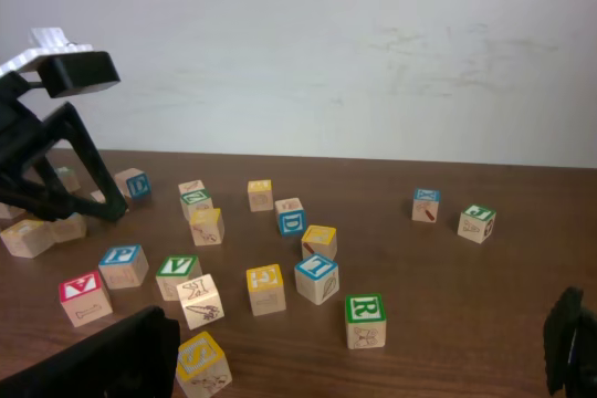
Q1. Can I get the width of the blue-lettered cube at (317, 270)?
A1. ~4.3 centimeters.

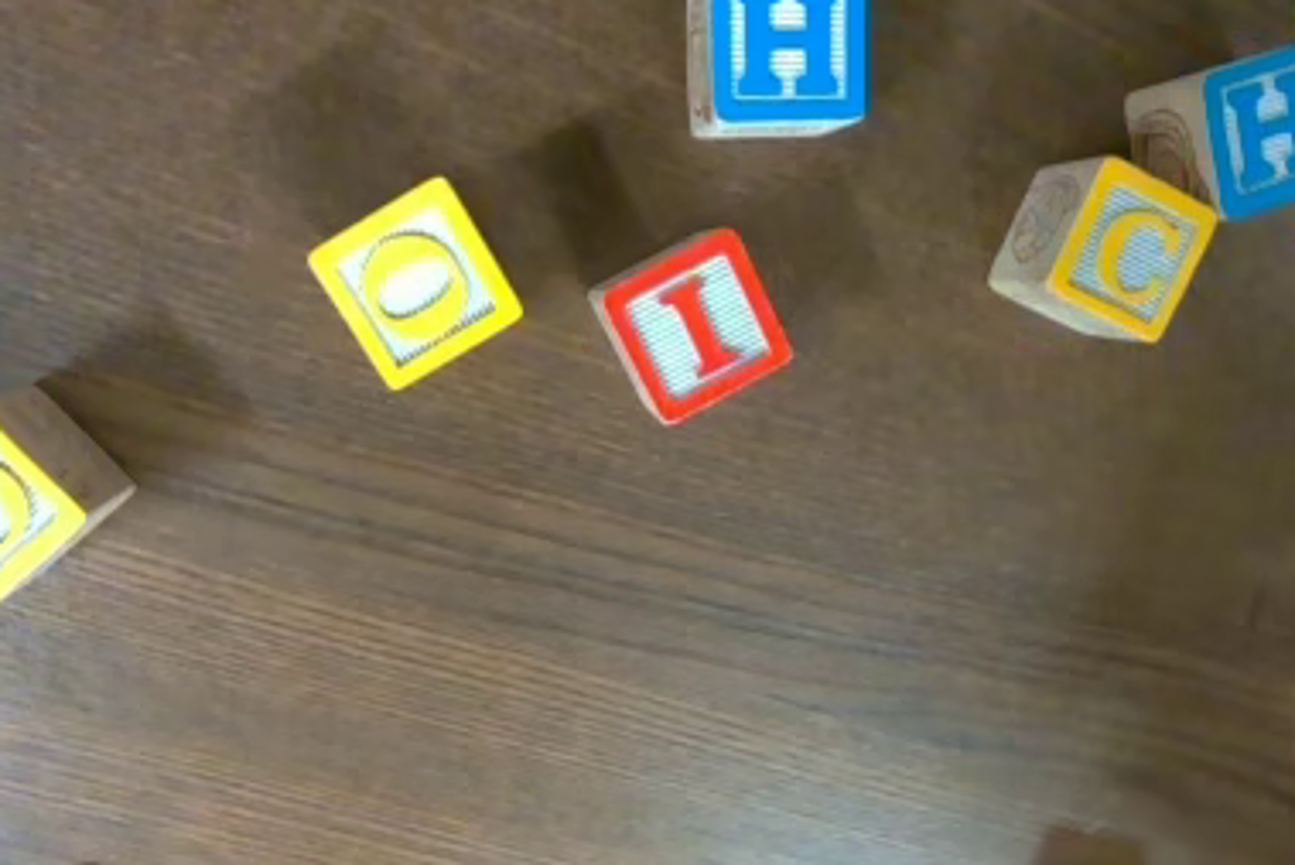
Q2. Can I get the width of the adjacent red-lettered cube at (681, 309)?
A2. ~3.1 centimeters.

